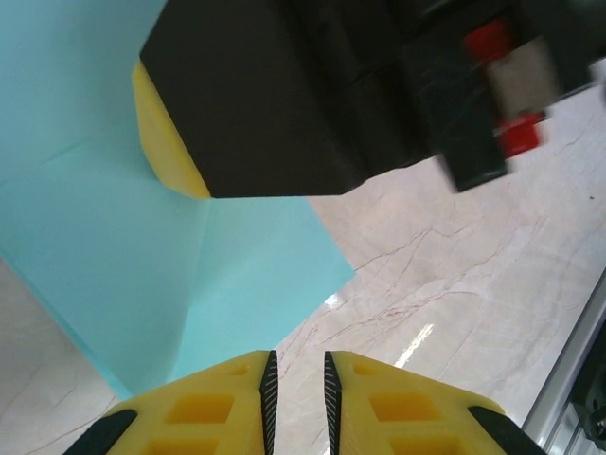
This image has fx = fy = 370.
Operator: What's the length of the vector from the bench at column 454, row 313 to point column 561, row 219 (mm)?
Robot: Approx. 135 mm.
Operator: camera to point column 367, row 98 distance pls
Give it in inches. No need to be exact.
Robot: Approx. 3 in.
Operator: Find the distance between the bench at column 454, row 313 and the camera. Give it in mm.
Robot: Approx. 205 mm.
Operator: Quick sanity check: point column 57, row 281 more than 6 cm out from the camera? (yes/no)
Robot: Yes.
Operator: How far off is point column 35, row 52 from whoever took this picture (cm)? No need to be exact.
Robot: Approx. 10 cm.
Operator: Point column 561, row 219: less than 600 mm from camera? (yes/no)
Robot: Yes.
